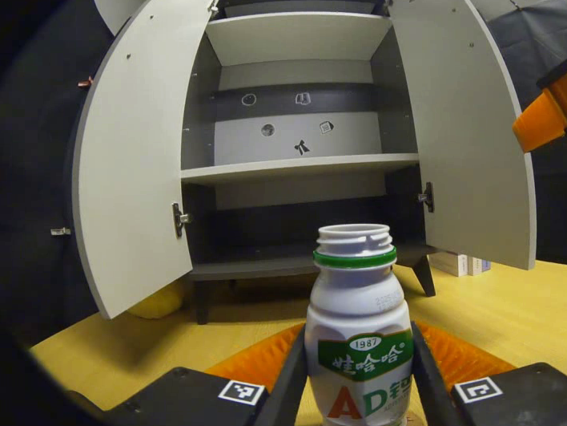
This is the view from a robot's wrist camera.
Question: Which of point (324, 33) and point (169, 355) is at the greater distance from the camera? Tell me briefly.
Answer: My answer is point (324, 33).

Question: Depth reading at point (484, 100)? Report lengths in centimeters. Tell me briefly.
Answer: Approximately 22.9 cm.

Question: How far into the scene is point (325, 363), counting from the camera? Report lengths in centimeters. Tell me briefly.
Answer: I'd estimate 10.3 cm.

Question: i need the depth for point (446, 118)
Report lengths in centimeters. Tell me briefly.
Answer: The depth is 32.6 cm.

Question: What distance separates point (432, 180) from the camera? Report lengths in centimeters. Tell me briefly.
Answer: The camera is 40.4 cm from point (432, 180).

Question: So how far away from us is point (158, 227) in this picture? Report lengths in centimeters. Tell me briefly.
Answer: I'd estimate 37.5 cm.

